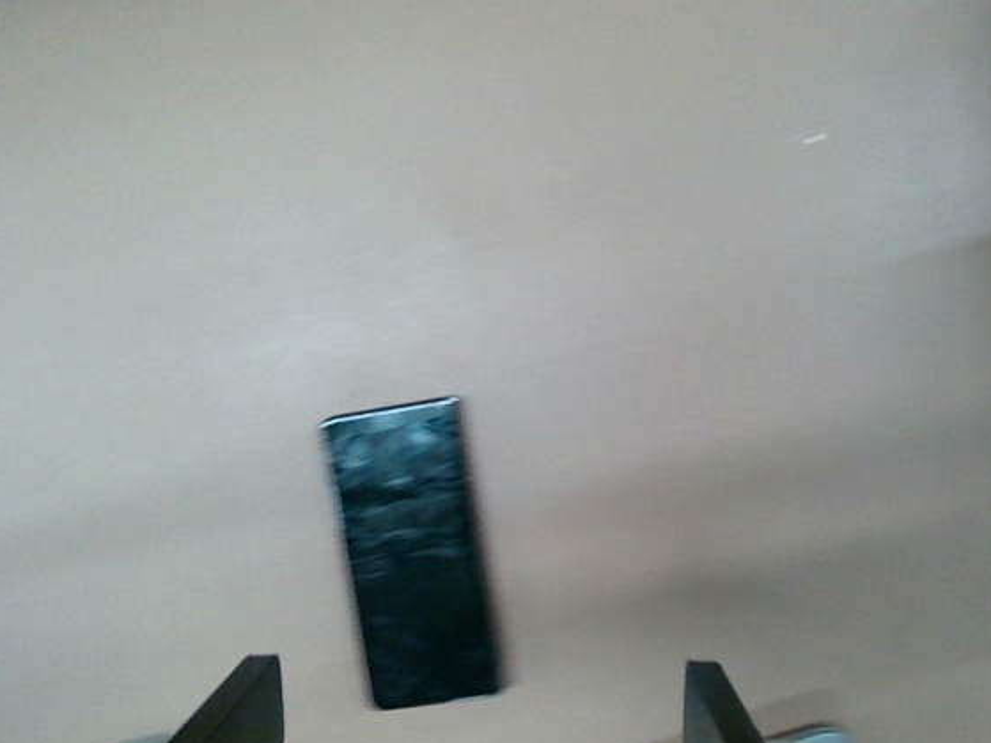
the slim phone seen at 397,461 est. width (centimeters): 7.1
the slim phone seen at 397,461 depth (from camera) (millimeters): 361
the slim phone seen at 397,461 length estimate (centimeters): 15.9
